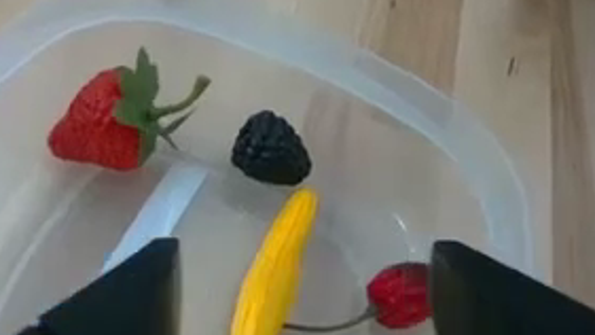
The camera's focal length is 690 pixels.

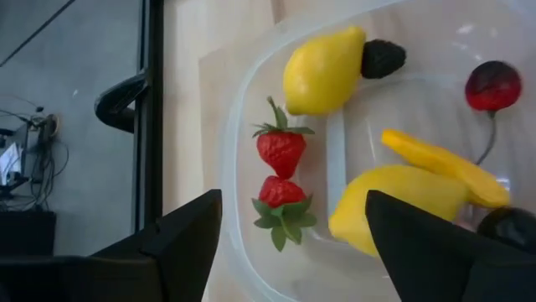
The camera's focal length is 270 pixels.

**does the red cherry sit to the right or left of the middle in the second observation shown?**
Right

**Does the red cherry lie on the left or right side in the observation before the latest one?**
Right

